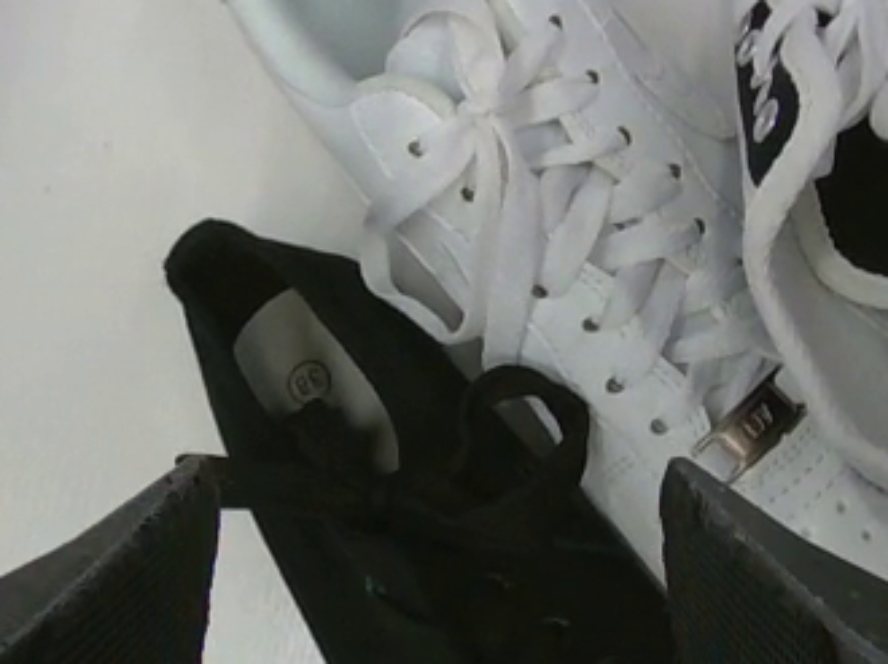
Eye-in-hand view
**If you spun the picture half a turn, which of the black sneaker @ (491, 630) or the white sneaker @ (520, 146) would sit higher in the frame?**
the black sneaker

**If the photo is trimmed a little at a time from the bottom, which of the white sneaker @ (520, 146) or the black sneaker @ (491, 630) gets cut off first?**
the black sneaker

